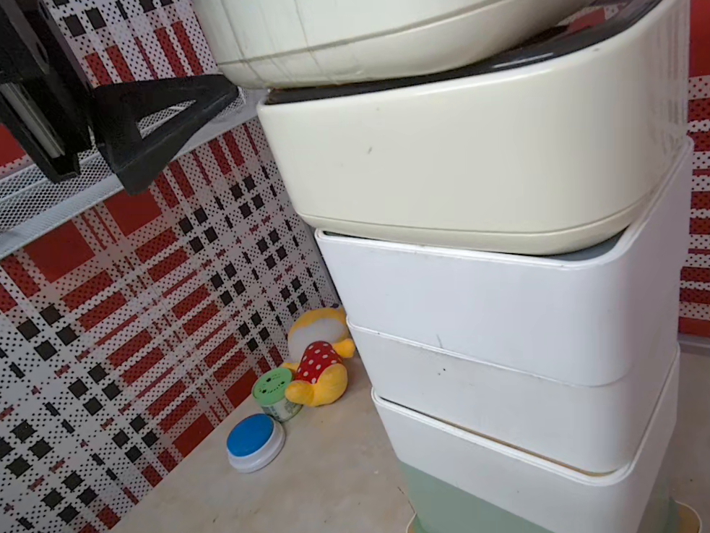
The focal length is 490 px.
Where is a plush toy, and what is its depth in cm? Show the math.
Pixel: (320, 343)
Opposite edges: (318, 406), (321, 309)
Span in the image = sqrt((321 - 318)**2 + (406 - 309)**2) = 97 px
Physical span ~ 15.8 cm
Depth = focal length * physical span / span in the image = 490 * 15.8 / 97 = 79.8 cm
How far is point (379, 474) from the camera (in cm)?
62.9
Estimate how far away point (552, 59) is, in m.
0.151
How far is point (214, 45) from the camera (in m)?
0.225
